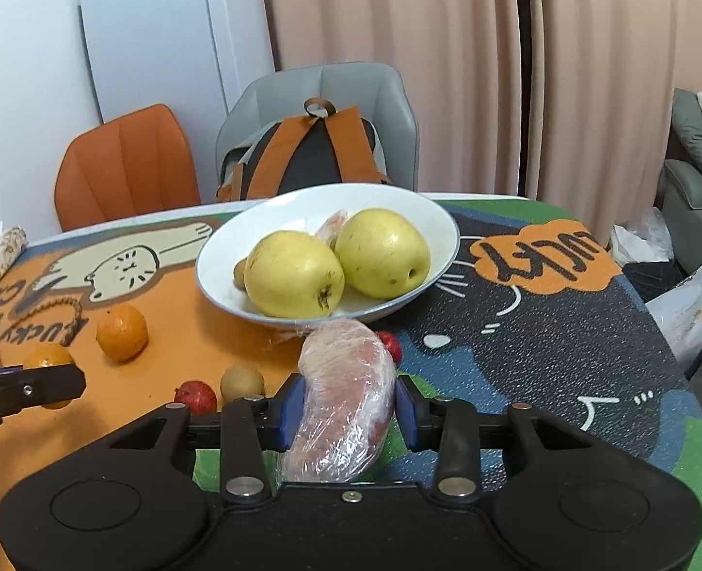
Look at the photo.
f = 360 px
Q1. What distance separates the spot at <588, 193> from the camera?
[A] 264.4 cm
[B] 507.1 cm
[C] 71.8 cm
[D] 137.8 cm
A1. D

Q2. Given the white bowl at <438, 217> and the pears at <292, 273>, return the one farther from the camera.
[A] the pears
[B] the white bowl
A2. B

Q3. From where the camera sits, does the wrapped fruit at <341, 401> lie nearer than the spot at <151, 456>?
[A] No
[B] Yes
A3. A

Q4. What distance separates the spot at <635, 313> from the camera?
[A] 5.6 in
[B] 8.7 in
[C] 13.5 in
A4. B

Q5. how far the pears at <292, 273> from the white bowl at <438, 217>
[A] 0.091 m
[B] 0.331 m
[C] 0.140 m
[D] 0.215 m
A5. C

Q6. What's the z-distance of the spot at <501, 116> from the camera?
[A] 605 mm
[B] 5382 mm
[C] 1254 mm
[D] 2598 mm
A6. C

